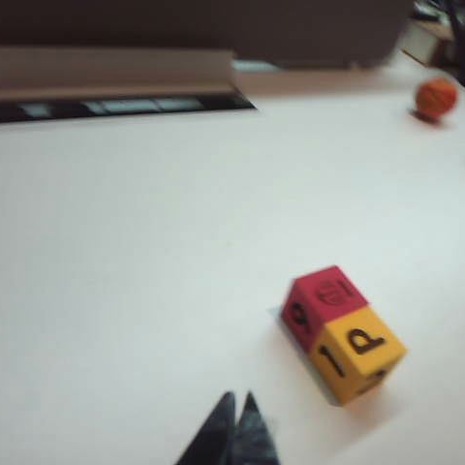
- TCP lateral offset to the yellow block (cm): 7 to the right
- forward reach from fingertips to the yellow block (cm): 19
